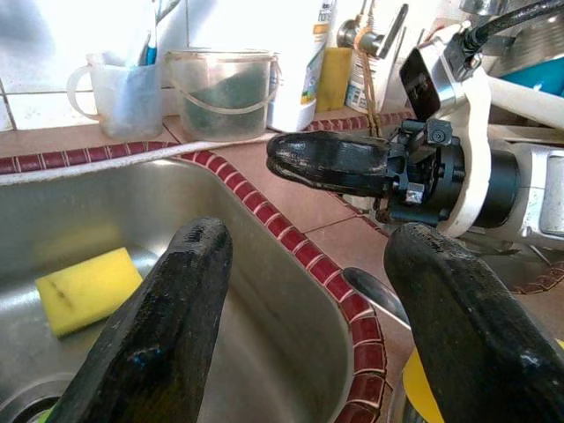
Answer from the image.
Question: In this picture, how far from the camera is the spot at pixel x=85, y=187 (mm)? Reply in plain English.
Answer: Seen from the camera, the spot at pixel x=85, y=187 lies at a depth of 347mm.

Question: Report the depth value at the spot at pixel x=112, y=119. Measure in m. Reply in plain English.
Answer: Measured from the camera, the spot at pixel x=112, y=119 is 0.368m away.

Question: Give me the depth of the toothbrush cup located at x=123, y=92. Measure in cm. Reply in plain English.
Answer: In this image, the depth of the toothbrush cup located at x=123, y=92 is roughly 35.4cm.

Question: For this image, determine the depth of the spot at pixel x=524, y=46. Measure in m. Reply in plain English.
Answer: The depth of the spot at pixel x=524, y=46 is 0.625m.

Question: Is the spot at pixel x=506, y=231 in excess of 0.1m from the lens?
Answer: yep

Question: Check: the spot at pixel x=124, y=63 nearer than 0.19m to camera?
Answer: nope

